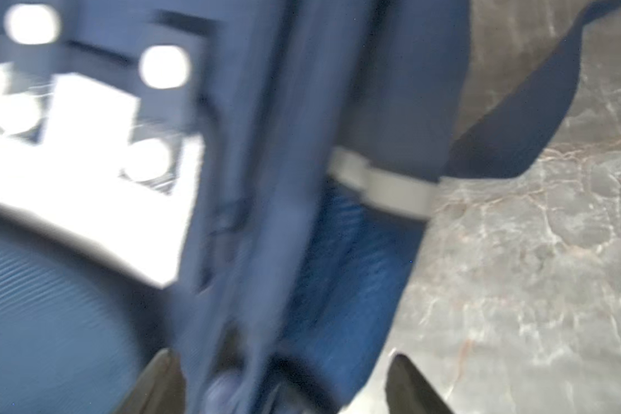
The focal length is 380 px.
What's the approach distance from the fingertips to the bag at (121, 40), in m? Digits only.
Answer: 0.079
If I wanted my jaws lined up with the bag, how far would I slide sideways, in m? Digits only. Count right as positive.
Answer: -0.058
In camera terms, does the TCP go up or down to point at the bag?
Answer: up
